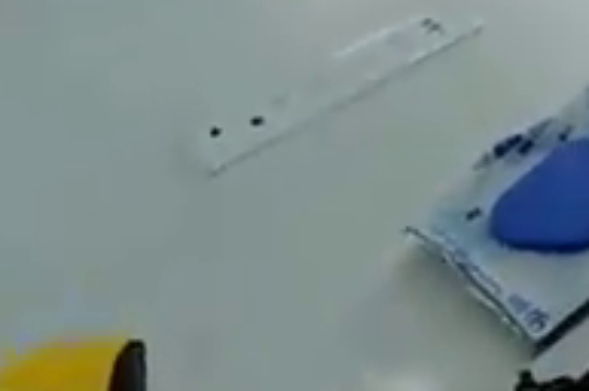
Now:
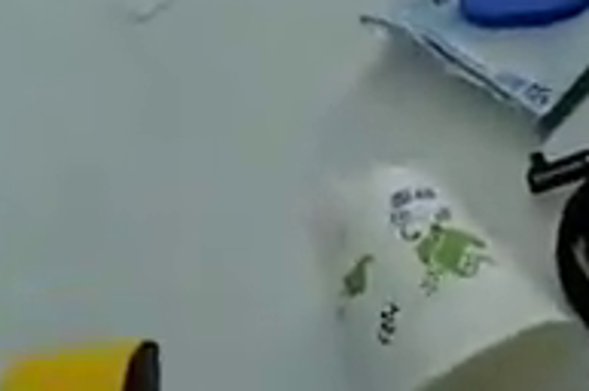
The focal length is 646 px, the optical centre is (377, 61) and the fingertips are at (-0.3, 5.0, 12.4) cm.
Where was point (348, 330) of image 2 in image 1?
out of view
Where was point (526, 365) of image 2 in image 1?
out of view
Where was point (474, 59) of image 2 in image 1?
[491, 279]
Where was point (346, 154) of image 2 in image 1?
[369, 349]
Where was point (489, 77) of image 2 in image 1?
[500, 299]
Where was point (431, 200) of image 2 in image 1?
out of view
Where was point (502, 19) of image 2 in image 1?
[522, 243]
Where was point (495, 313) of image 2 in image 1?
out of view
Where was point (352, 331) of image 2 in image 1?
out of view
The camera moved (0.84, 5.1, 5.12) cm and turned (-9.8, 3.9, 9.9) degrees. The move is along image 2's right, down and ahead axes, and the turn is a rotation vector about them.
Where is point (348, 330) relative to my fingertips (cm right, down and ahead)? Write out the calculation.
Match in image 1: out of view, so can't triangulate
Estimated depth ≈ 18.8 cm
Right of the camera ≈ -0.9 cm
Down from the camera ≈ 8.3 cm
Offset = (right, down, depth) − fingertips = (-0.9, 8.3, 18.8) − (-0.3, 5.0, 12.4) = (-0.6, 3.3, 6.4) cm
If I closed now, would that point be between the fingertips? no
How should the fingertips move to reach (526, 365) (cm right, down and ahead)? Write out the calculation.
Match in image 1: out of view, so can't triangulate
Estimated depth ≈ 17.0 cm
Right of the camera ≈ 4.3 cm
Down from the camera ≈ 8.9 cm
Offset = (right, down, depth) − fingertips = (4.3, 8.9, 17.0) − (-0.3, 5.0, 12.4) = (4.6, 3.9, 4.6) cm
If I closed now, would that point be between the fingertips? no
